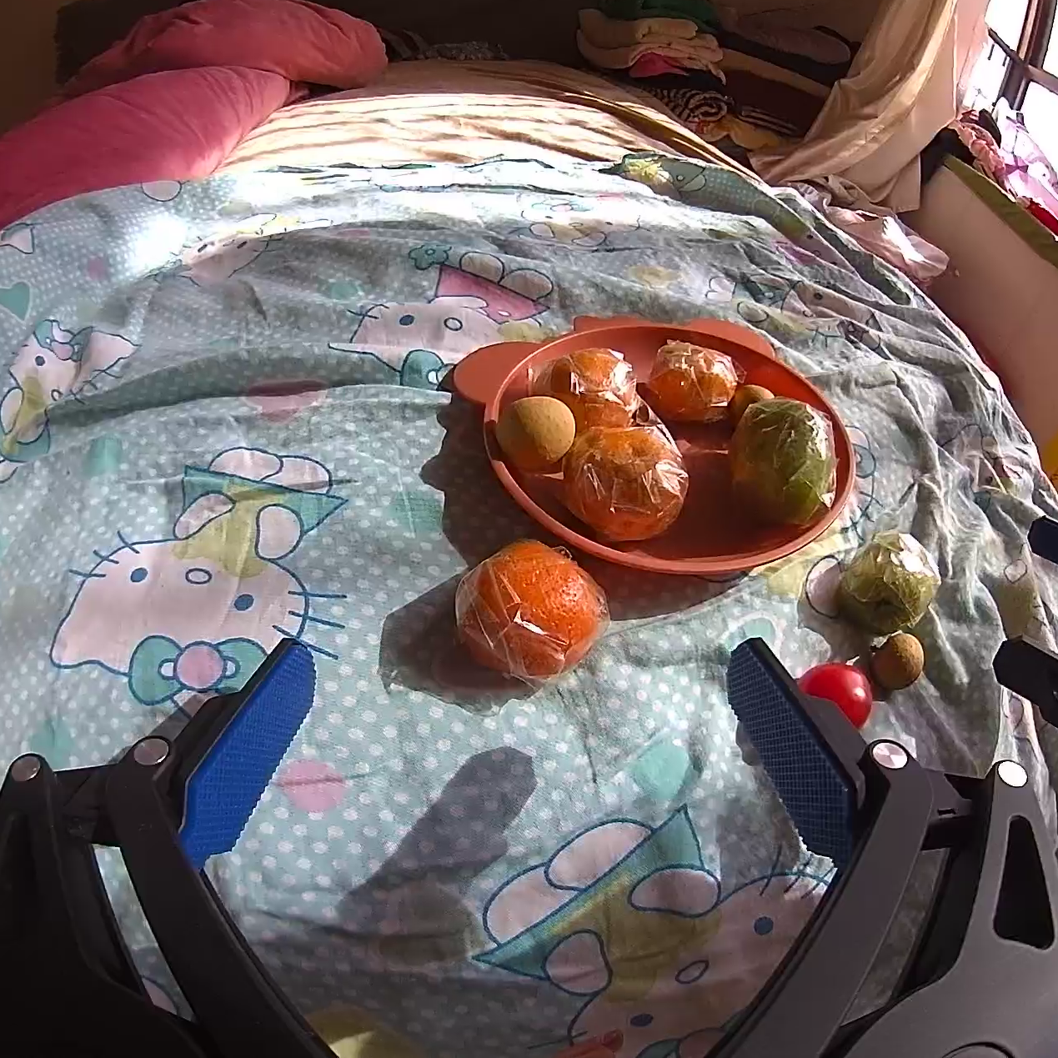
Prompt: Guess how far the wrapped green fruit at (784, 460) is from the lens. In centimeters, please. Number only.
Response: 16.3

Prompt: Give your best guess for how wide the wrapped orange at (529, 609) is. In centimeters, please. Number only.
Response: 3.8

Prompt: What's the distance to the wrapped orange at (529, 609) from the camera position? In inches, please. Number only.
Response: 5.1

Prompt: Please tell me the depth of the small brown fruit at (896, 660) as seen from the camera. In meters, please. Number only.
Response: 0.152

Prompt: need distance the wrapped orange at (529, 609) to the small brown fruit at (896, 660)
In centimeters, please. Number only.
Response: 14.9

